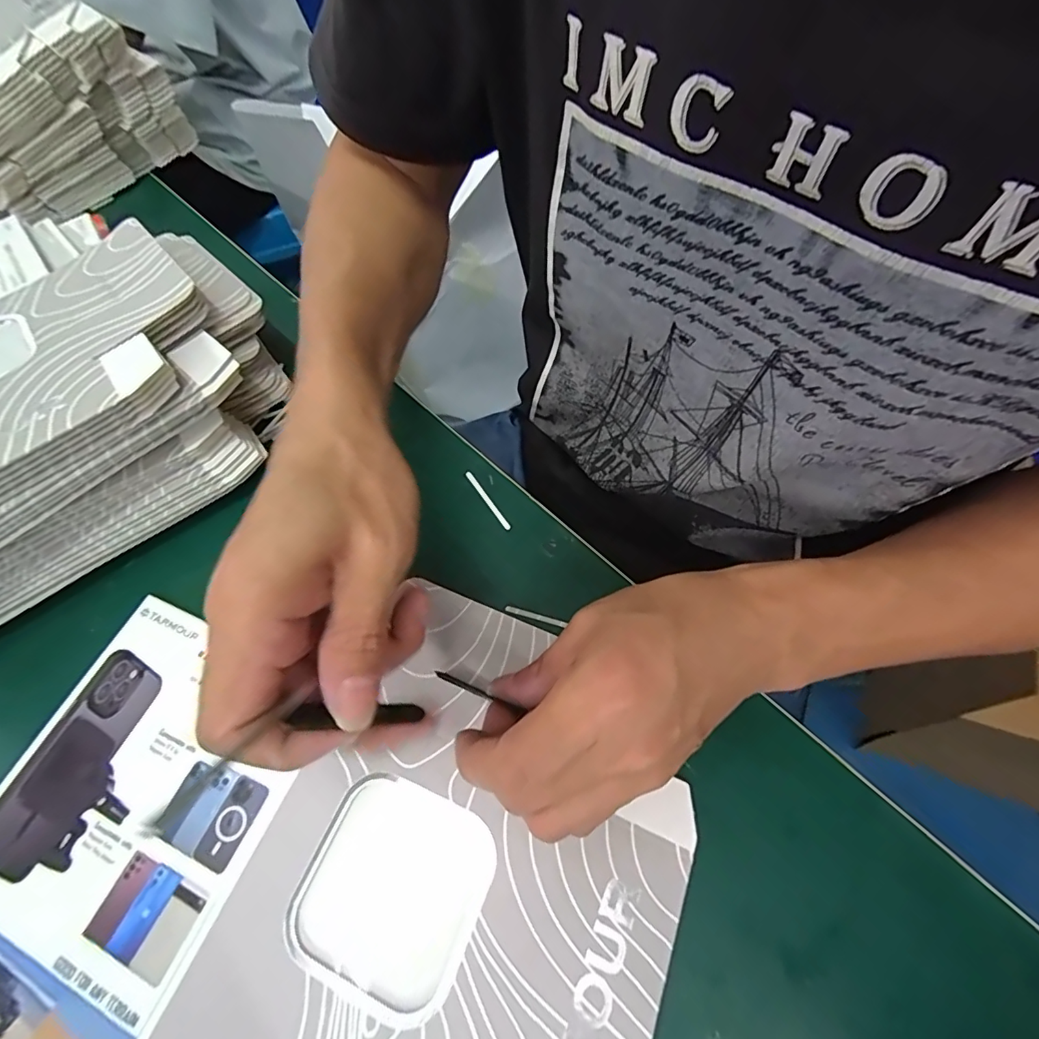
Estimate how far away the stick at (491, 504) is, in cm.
28.6
